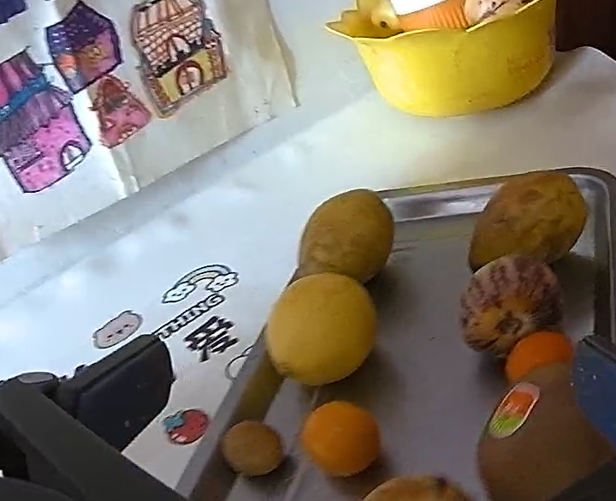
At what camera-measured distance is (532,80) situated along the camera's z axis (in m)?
0.51

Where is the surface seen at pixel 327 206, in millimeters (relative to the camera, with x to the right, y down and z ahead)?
(12, -27, 391)

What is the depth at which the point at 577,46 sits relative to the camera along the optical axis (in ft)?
2.00

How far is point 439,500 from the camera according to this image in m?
0.22

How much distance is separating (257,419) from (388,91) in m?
0.33

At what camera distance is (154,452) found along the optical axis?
341 mm

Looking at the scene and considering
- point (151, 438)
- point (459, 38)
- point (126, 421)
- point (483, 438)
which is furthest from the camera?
point (459, 38)

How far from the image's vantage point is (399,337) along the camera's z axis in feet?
1.17

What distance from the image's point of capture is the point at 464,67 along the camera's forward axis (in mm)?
484

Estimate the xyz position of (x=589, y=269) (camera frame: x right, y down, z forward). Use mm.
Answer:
(157, 13, 335)

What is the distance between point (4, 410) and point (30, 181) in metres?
0.48

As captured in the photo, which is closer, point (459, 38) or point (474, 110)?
point (459, 38)

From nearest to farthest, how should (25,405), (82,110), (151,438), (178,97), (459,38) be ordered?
(25,405) < (151,438) < (459,38) < (82,110) < (178,97)

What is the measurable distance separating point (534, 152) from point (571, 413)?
0.29m

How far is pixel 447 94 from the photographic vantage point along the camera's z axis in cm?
51.0

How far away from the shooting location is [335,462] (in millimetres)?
279

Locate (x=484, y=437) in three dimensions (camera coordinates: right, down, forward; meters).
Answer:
(0.066, 0.072, 0.231)

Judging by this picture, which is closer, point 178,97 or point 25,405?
point 25,405

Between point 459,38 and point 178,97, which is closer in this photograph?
point 459,38

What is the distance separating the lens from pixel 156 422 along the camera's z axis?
360mm

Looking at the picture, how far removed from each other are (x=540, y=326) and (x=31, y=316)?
40.3 centimetres

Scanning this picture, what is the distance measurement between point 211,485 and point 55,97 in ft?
1.14

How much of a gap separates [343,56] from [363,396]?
40.8 cm
